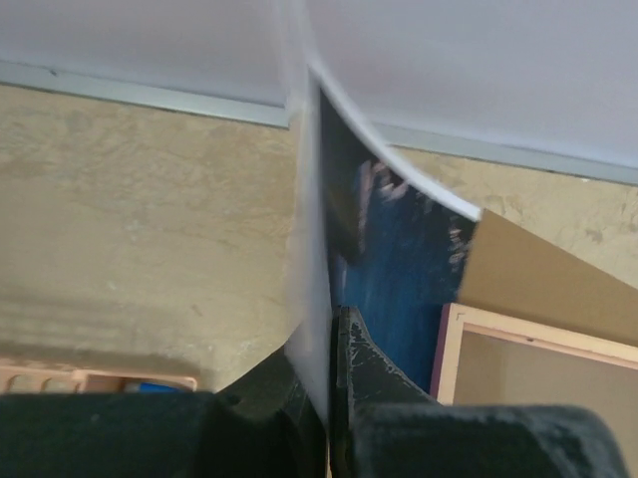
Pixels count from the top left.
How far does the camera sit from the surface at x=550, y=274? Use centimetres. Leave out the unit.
43.8

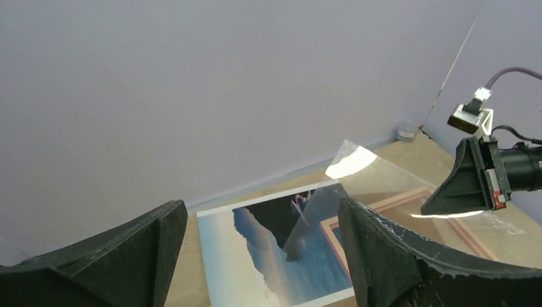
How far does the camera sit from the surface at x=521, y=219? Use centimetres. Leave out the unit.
71.5

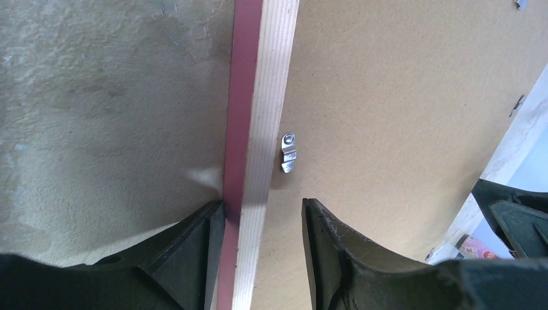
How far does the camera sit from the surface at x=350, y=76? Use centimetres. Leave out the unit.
14.7

